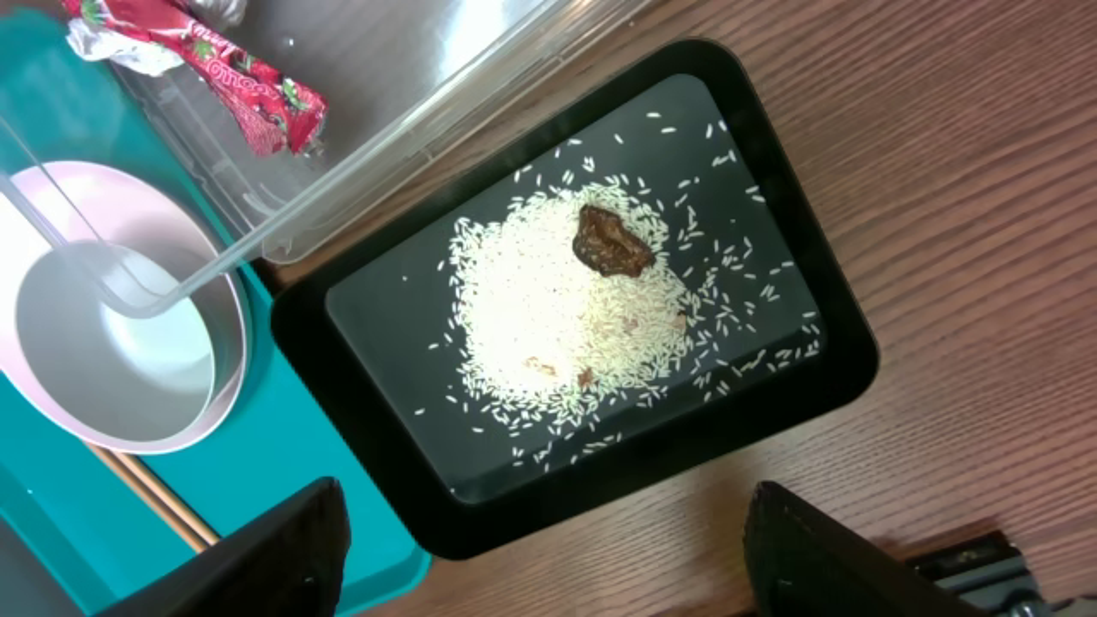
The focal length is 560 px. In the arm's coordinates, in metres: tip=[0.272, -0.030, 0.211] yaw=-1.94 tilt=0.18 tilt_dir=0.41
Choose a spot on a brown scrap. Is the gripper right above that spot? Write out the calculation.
Brown scrap: at (611, 251)
Spot straight below the gripper: (596, 264)
Error right in the image ≈ 0.008 m
Error up in the image ≈ 0.008 m
Image right, in the arm's axes = (cos(yaw), sin(yaw)) = (cos(-1.94), sin(-1.94)) = (-0.361, -0.933)
Image up, in the arm's axes = (-sin(yaw), cos(yaw)) = (0.933, -0.361)
Move = error right × image right + error up × image up = 0.008 × (-0.361, -0.933) + 0.008 × (0.933, -0.361) = (0.005, -0.010) m
Goal = tip + move = (0.272, -0.030) + (0.005, -0.010) = (0.277, -0.040) m
Distance to move = √(0.005² + (-0.010)²) = 0.011 m
Lined up (within 0.02 m)? 0.011 < 0.02, so yes
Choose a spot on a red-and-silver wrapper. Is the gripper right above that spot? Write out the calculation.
Red-and-silver wrapper: at (280, 110)
Spot straight below the gripper: (596, 264)
Error right in the image ≈ -0.147 m
Error up in the image ≈ 0.073 m
Image right, in the arm's axes = (cos(yaw), sin(yaw)) = (cos(-1.94), sin(-1.94)) = (-0.361, -0.933)
Image up, in the arm's axes = (-sin(yaw), cos(yaw)) = (0.933, -0.361)
Move = error right × image right + error up × image up = -0.147 × (-0.361, -0.933) + 0.073 × (0.933, -0.361) = (0.121, 0.111) m
Goal = tip + move = (0.272, -0.030) + (0.121, 0.111) = (0.393, 0.081) m
Distance to move = √(0.121² + 0.111²) = 0.164 m
Lined up (within 0.02 m)? 0.164 ≥ 0.02, so no
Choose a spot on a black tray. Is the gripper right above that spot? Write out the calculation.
Black tray: at (360, 317)
Spot straight below the gripper: (596, 264)
Error right in the image ≈ -0.142 m
Error up in the image ≈ -0.044 m
Image right, in the arm's axes = (cos(yaw), sin(yaw)) = (cos(-1.94), sin(-1.94)) = (-0.361, -0.933)
Image up, in the arm's axes = (-sin(yaw), cos(yaw)) = (0.933, -0.361)
Move = error right × image right + error up × image up = -0.142 × (-0.361, -0.933) + (-0.044) × (0.933, -0.361) = (0.010, 0.148) m
Goal = tip + move = (0.272, -0.030) + (0.010, 0.148) = (0.282, 0.118) m
Distance to move = √(0.010² + 0.148²) = 0.148 m
Lined up (within 0.02 m)? 0.148 ≥ 0.02, so no
